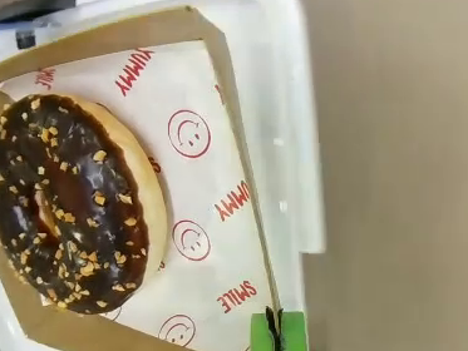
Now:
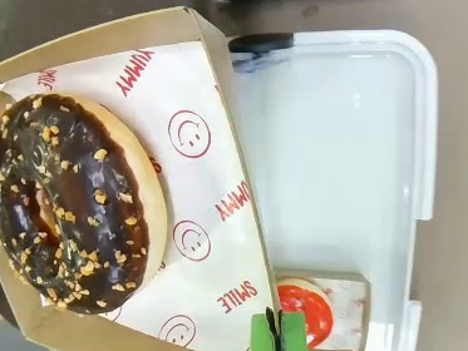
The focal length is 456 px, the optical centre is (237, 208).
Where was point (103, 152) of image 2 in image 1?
moved
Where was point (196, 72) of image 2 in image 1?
moved
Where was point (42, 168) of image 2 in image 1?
moved
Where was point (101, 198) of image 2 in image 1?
moved
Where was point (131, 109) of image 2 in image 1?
moved
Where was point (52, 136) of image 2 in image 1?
moved
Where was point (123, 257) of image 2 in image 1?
moved
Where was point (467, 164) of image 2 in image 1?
[384, 154]
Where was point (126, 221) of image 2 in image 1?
moved
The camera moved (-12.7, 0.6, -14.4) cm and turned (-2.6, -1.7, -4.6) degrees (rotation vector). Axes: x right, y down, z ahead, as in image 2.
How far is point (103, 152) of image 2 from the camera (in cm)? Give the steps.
In image 1: it moved, so can't triangulate
Depth by eye ≈ 15.2 cm
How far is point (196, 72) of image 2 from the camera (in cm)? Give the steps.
In image 1: it moved, so can't triangulate
Depth by eye ≈ 15.1 cm
